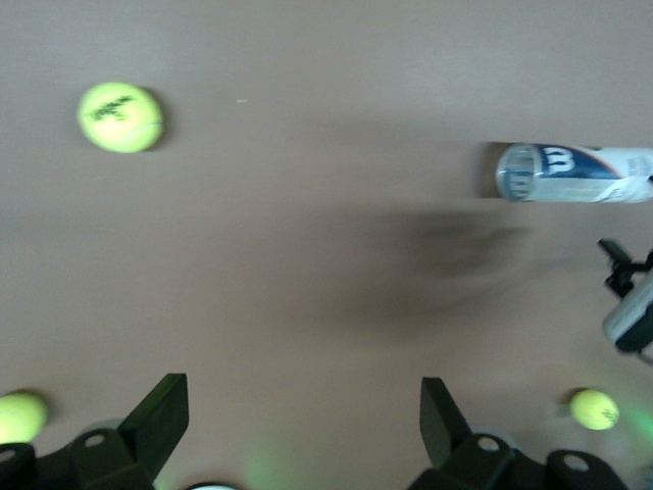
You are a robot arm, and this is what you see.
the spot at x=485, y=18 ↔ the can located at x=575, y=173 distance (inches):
8.4
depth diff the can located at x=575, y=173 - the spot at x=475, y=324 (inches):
-6.0
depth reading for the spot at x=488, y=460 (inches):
3.9
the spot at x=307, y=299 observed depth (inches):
21.9
